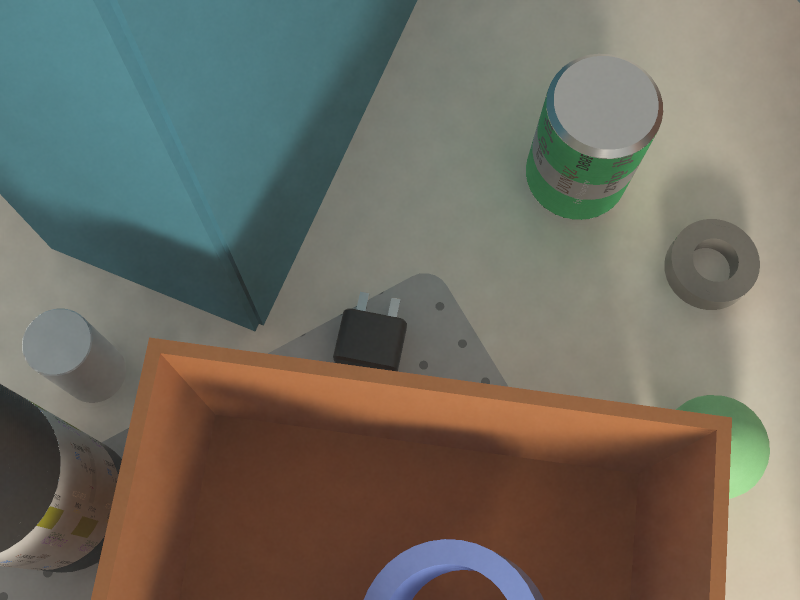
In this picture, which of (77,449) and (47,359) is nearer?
(77,449)

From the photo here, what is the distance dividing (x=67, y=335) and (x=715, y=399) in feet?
1.326

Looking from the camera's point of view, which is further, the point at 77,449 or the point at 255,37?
the point at 77,449

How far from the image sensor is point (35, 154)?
1.653ft

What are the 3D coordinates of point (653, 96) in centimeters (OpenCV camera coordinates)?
(16.0, -12.8, 62.5)

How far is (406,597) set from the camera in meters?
0.579

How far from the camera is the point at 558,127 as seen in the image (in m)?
0.620

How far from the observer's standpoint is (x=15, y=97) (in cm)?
43.5

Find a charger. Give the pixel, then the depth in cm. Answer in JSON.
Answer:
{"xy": [370, 337], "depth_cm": 66.6}

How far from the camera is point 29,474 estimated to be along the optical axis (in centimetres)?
46.5

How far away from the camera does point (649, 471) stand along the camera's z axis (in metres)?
0.629

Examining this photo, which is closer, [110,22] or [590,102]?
[110,22]

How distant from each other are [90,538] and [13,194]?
0.212 meters

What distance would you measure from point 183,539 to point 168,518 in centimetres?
5.3

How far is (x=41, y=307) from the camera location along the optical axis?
695 mm

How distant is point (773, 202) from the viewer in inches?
28.49

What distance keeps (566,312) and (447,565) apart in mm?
219

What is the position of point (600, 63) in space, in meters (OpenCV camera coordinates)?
(0.128, -0.151, 0.632)
